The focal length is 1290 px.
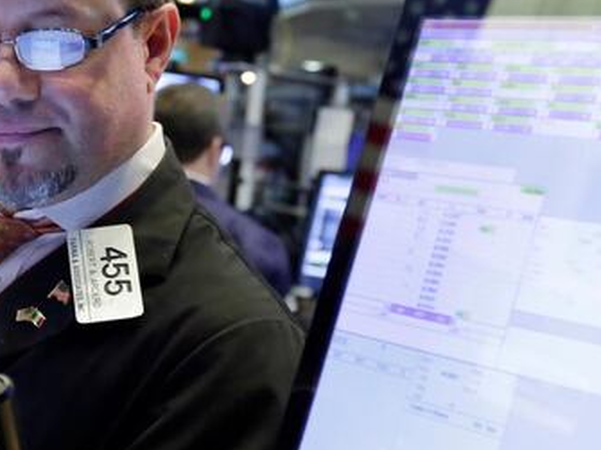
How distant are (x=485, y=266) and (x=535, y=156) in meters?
0.08

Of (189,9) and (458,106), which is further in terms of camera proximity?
(189,9)

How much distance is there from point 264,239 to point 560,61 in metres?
3.18

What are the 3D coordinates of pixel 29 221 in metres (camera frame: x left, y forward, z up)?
(0.30, 1.41, 0.00)

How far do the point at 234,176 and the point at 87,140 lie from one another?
4.83 meters

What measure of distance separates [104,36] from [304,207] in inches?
207

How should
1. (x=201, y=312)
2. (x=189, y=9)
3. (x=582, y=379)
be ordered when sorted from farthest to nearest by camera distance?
1. (x=189, y=9)
2. (x=201, y=312)
3. (x=582, y=379)

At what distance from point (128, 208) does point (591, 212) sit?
66 cm

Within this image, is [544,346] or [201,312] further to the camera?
[201,312]

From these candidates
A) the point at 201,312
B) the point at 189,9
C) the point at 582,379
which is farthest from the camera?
the point at 189,9

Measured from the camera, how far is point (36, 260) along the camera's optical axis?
1.40 meters

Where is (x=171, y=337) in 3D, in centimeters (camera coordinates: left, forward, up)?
(13, 127, -11)

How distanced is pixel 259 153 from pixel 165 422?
5.07m

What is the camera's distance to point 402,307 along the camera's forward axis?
0.95 meters

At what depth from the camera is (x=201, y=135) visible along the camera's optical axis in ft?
13.1

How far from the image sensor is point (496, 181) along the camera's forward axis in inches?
36.4

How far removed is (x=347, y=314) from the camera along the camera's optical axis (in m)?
0.98

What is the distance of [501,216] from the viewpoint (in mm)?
914

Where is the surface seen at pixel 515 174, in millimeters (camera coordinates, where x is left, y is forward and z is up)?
(-150, 917, 35)

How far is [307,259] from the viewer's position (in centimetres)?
542

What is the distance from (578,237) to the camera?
2.85ft

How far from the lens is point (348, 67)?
794 cm

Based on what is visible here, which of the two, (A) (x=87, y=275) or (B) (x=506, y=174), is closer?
(B) (x=506, y=174)
